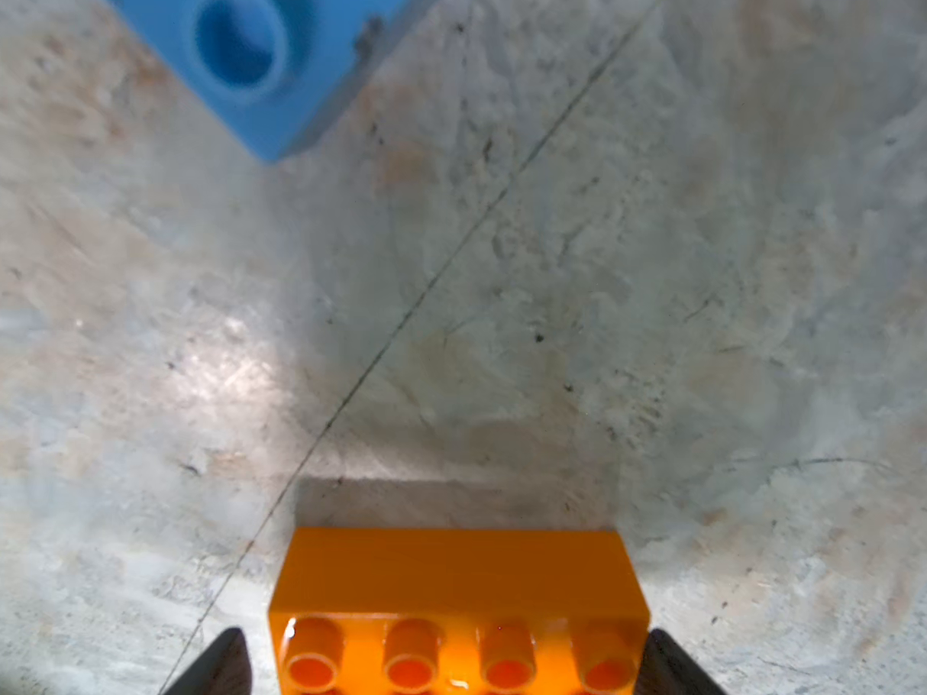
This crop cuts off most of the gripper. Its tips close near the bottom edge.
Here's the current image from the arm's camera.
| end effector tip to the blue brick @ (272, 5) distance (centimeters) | 9.6 |
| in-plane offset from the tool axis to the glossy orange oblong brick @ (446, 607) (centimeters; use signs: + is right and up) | (0.1, 1.7) |
